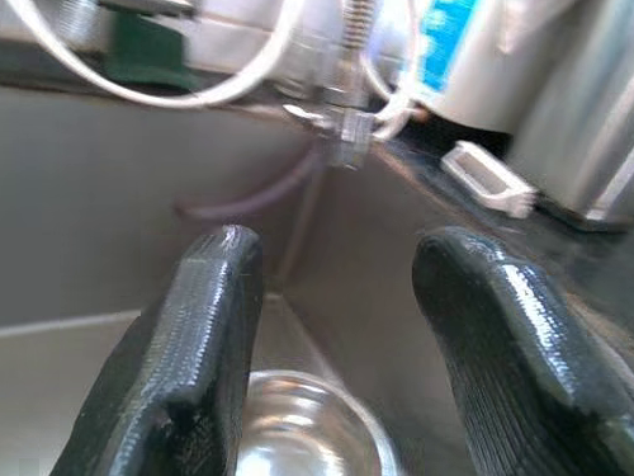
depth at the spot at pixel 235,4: 41.7 centimeters
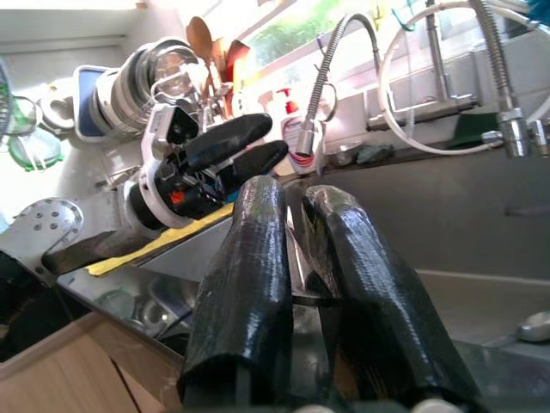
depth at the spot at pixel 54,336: 59.3 centimeters
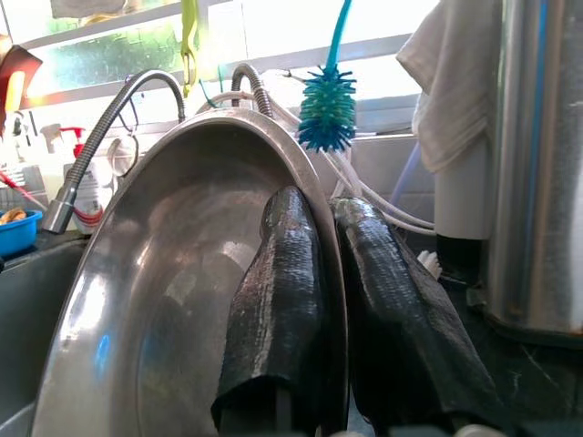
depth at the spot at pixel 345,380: 6.9 centimeters
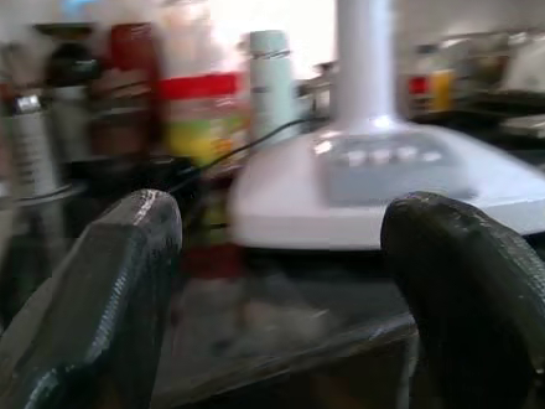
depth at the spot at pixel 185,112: 57.0 centimeters
